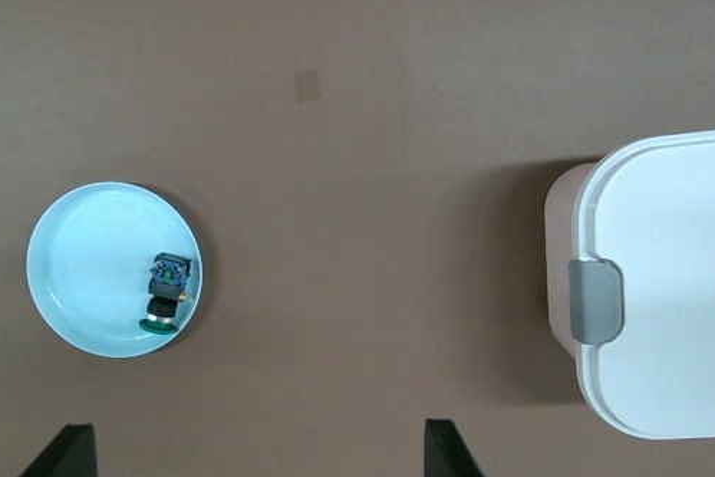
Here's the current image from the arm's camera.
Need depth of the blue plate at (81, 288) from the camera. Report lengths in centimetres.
The depth is 59.2 centimetres.
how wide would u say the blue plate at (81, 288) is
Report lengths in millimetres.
Maybe 185 millimetres.
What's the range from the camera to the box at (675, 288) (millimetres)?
Roughly 413 millimetres from the viewpoint.
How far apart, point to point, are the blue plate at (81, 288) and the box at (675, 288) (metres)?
0.545 metres or so.
